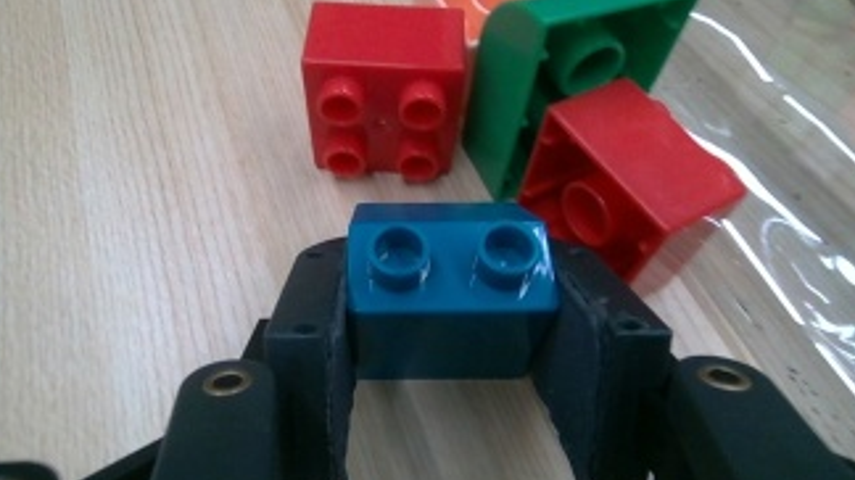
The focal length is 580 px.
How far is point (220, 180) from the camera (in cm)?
13.2
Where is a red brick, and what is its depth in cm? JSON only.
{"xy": [632, 178], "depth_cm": 9.5}
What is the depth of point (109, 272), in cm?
11.9
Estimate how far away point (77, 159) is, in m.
0.14
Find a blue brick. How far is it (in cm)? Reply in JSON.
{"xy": [449, 286], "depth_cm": 8.1}
